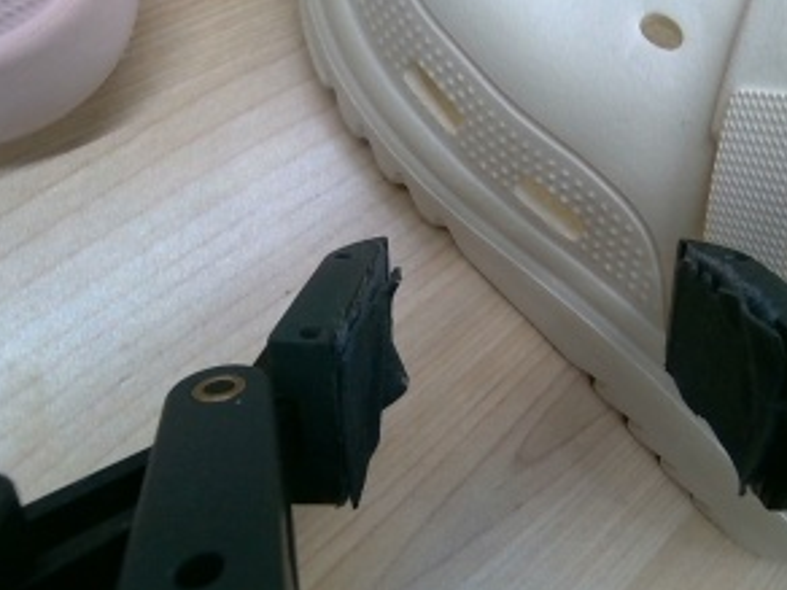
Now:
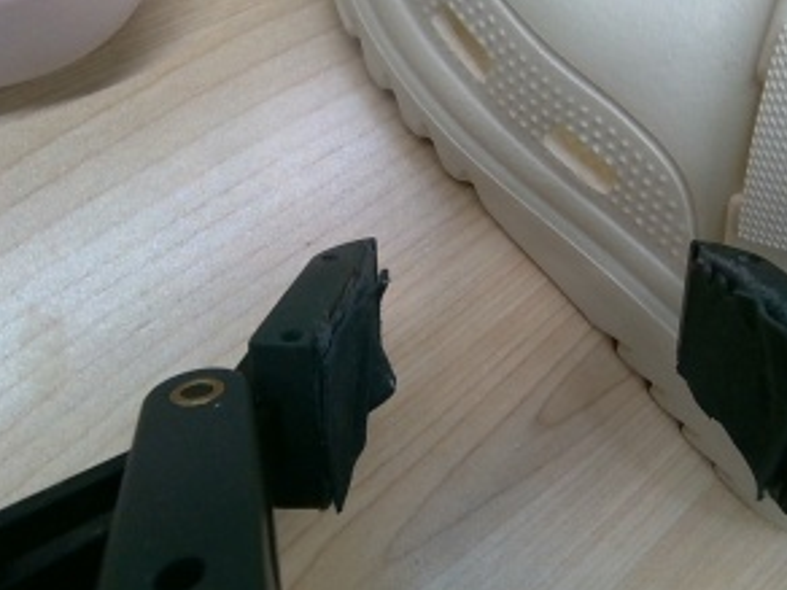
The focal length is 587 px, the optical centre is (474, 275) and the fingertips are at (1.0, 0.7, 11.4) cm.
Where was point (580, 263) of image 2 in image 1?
[553, 305]
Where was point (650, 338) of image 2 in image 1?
[625, 373]
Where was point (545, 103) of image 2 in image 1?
[514, 156]
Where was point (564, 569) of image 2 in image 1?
out of view
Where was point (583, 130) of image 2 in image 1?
[551, 182]
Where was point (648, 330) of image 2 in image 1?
[621, 366]
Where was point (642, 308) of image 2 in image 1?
[615, 348]
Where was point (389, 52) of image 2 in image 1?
[362, 103]
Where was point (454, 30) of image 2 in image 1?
[424, 86]
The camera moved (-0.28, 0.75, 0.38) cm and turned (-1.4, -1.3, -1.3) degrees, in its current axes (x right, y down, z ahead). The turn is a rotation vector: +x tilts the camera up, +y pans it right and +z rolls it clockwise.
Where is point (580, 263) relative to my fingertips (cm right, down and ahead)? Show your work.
Match in image 1: (553, 305)
Lens distortion: small
Corrected for the turn = (553, 305) rotated by (1.4, 1.3, 1.3) degrees = (566, 293)
Shift in y = 293 - 263 = 30 px
Pixels from centre = 293 - 275 = 18 px
Depth = (focal length · move down - pixels from centre · move ahead) / shift = (587 · 0.75 - 18 · 0.38) / 30 = (440.25 - 6.84) / 30 = 433.41 / 30 = 14.4 cm
Right of the camera = (x - centre x) · depth / focal length = (580 - 474) · 14.4 / 587 = 2.6 cm
Down from the camera = (y - centre y) · depth / focal length = (263 - 275) · 14.4 / 587 = -0.3 cm
From the fingertips = (right, down, depth) - fingertips = (2.6, -0.3, 14.4) - (1.0, 0.7, 11.4) = (1.6, -1.0, 3.0) cm
Between the fingers? no
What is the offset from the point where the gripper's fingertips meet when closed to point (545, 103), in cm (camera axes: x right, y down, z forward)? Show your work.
Match in image 1: (514, 156)
Lens distortion: small
Corrected for the turn = (514, 156) rotated by (1.4, 1.3, 1.3) degrees = (531, 142)
Shift in y = 142 - 103 = 39 px
Pixels from centre = 142 - 275 = -133 px
Depth = (focal length · move down - pixels from centre · move ahead) / shift = (587 · 0.75 - (-133) · 0.38) / 39 = (440.25 - (-50.54)) / 39 = 490.79 / 39 = 12.6 cm
Right of the camera = (x - centre x) · depth / focal length = (545 - 474) · 12.6 / 587 = 1.5 cm
Down from the camera = (y - centre y) · depth / focal length = (103 - 275) · 12.6 / 587 = -3.7 cm
From the fingertips = (right, down, depth) - fingertips = (1.5, -3.7, 12.6) - (1.0, 0.7, 11.4) = (0.5, -4.4, 1.2) cm
Between the fingers? no
